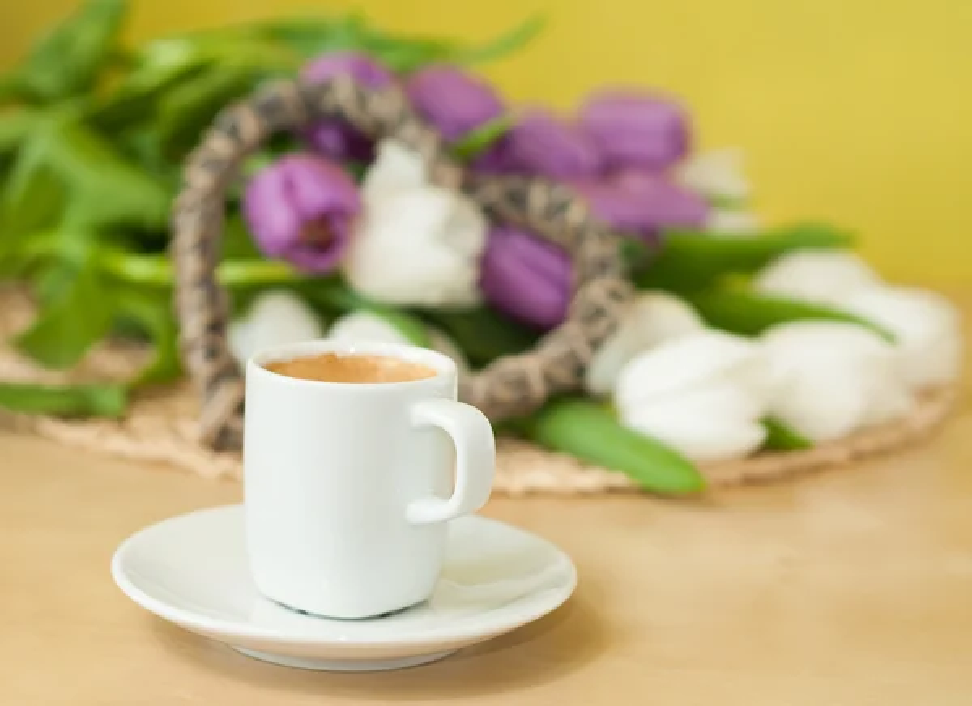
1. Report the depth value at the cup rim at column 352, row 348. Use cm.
57.0 centimetres
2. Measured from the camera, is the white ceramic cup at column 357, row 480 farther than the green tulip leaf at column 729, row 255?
no
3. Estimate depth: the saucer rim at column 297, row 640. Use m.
0.506 metres
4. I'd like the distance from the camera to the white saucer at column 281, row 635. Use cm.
50.5 centimetres
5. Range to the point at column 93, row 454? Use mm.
708 millimetres
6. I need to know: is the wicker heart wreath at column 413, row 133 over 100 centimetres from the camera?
no
